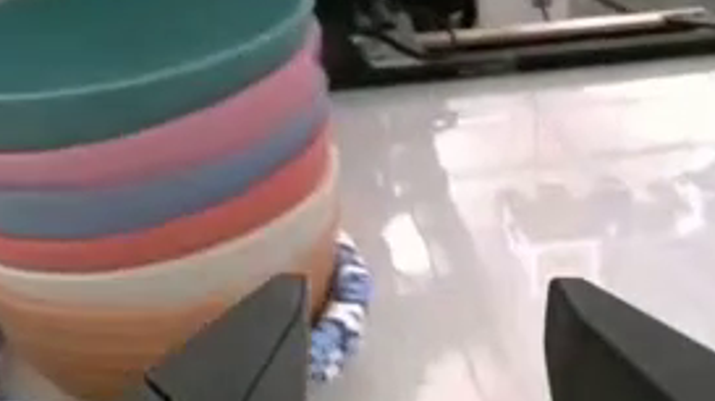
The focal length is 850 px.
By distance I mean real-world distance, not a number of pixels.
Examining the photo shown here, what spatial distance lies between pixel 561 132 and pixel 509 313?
228 mm

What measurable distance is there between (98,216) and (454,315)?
0.173 meters

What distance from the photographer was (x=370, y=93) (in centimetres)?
67.8

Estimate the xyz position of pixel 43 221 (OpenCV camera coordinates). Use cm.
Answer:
(-10.5, 0.7, 27.8)

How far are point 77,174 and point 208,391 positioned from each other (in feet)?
0.694

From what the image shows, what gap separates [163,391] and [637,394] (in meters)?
0.043

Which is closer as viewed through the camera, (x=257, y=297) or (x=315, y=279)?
(x=257, y=297)

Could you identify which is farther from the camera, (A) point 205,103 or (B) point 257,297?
(A) point 205,103

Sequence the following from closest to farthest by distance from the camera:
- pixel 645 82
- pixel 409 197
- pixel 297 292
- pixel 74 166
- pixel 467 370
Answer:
pixel 297 292
pixel 74 166
pixel 467 370
pixel 409 197
pixel 645 82

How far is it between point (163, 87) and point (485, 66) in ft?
1.560

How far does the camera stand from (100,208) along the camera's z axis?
27.4cm

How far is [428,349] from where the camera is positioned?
36.0 cm

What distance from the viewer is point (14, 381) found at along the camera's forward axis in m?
0.352

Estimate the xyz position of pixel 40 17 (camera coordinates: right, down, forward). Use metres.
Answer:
(-0.140, -0.081, 0.367)

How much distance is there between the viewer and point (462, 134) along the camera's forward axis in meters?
0.581

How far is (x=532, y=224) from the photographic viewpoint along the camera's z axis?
17.86 inches

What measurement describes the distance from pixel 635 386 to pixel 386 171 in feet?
1.491

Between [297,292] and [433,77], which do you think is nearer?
[297,292]

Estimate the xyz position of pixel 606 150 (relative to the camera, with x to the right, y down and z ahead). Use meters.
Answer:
(0.159, -0.032, 0.541)

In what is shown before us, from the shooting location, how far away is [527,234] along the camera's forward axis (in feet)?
1.460

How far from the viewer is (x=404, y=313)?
1.271 feet

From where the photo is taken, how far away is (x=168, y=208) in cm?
28.0

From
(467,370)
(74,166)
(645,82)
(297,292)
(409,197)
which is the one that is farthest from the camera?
(645,82)
